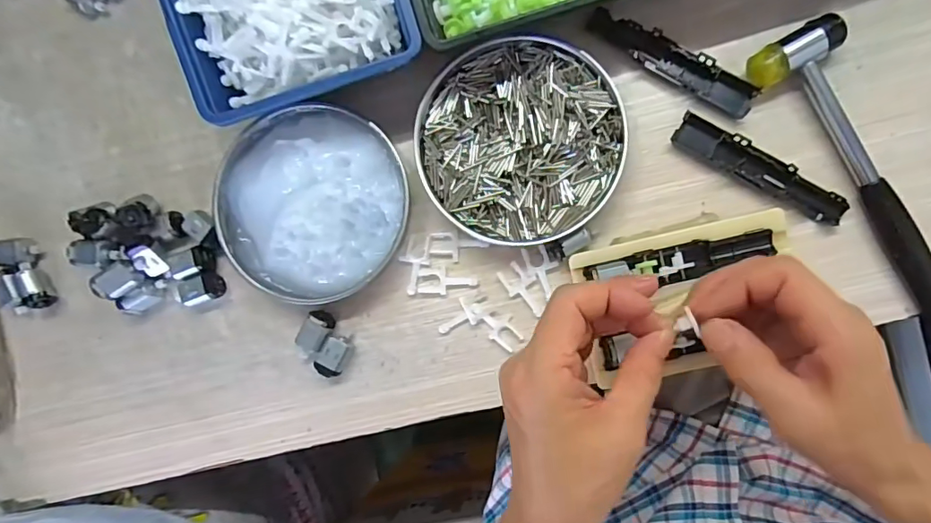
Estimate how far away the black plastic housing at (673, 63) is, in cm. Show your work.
Endpoints: (591, 15), (752, 105)
True span ≈ 12.4 cm
Apparent span = sqrt((752 - 591)^2 + (105 - 15)^2) = 184 px
Focal length ≈ 500 px
Depth = focal length * true span / apparent span = 500 * 12.4 / 184 = 33.7 cm
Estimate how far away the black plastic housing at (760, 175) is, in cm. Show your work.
Endpoints: (678, 127), (845, 213)
True span ≈ 12.4 cm
Apparent span = sqrt((845 - 678)^2 + (213 - 127)^2) = 188 px
Depth = focal length * true span / apparent span = 500 * 12.4 / 188 = 33.0 cm
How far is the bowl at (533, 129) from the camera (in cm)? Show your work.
Endpoints: (414, 140), (627, 140)
True span ≈ 14.1 cm
Apparent span = 627 - 414 = 213 px
Depth = focal length * true span / apparent span = 500 * 14.1 / 213 = 33.1 cm
